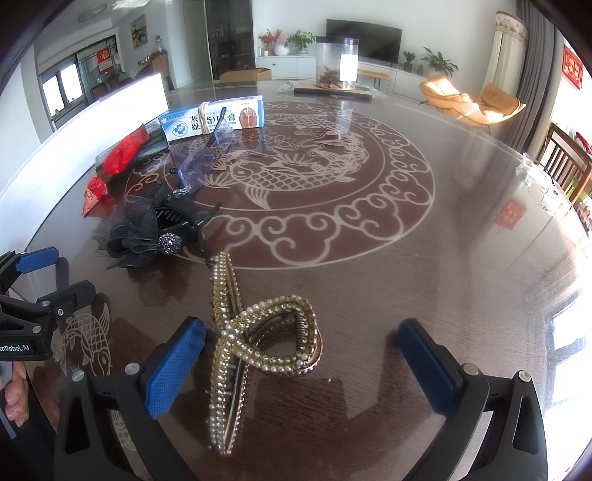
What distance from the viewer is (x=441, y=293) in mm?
125

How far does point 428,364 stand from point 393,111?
0.413m

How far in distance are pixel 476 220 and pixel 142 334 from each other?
0.915 ft

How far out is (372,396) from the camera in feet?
0.304

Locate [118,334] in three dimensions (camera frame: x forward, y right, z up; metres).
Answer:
(0.106, -0.118, -0.052)

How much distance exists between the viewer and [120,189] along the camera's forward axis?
0.645 ft

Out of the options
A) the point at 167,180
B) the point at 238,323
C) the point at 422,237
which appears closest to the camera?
the point at 238,323

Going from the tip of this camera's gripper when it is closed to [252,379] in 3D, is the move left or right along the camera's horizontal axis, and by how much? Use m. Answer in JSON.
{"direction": "left", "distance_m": 0.025}

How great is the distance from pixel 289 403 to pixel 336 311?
0.180ft

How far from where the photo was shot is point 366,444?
0.078 m

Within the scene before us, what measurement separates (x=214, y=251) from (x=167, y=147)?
0.678ft

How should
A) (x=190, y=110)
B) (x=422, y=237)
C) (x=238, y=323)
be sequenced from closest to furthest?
(x=238, y=323) < (x=422, y=237) < (x=190, y=110)

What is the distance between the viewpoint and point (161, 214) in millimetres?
136

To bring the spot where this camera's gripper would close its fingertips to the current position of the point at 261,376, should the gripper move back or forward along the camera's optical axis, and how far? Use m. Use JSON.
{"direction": "back", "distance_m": 0.030}

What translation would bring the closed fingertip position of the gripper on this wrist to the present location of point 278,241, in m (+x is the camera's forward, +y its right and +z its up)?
(0.020, -0.015, 0.045)

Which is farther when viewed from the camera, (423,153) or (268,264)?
(423,153)

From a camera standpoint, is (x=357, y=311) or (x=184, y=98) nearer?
(x=357, y=311)

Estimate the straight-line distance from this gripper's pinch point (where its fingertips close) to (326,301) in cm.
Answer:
1.8

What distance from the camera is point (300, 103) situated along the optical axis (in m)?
0.326

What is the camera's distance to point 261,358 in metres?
0.081

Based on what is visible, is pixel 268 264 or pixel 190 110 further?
pixel 190 110

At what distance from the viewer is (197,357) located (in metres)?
0.104

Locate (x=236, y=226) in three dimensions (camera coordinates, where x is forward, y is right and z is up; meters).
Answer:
(0.156, -0.045, 0.019)

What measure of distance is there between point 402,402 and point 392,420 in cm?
1.1

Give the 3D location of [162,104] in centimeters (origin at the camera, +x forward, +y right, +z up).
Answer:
(35.4, -30.3, 33.0)

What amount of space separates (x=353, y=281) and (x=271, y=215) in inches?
2.95

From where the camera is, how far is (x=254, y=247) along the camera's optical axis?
0.146 metres
